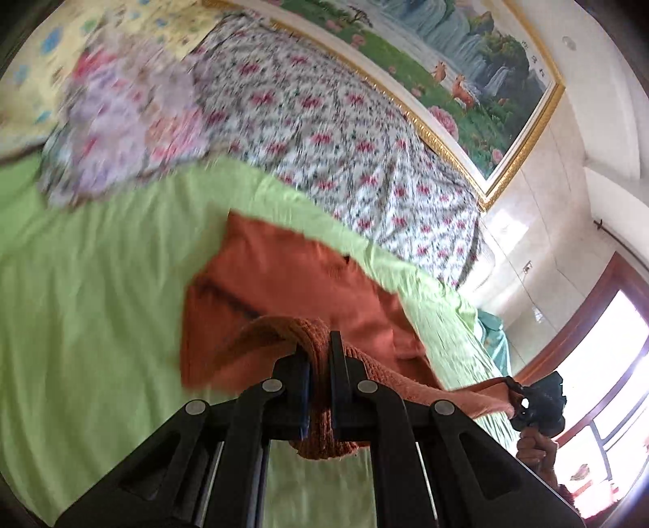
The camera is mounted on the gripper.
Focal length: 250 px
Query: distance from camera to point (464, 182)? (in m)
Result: Maybe 0.905 meters.
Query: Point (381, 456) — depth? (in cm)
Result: Maybe 4.8 centimeters.
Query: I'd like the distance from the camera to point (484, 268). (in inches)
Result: Depth: 40.5 inches.
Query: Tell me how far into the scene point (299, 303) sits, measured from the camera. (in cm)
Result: Its depth is about 39.7 centimeters.
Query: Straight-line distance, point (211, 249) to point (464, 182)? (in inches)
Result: About 40.4 inches.
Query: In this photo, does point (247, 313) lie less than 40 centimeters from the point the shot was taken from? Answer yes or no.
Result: yes
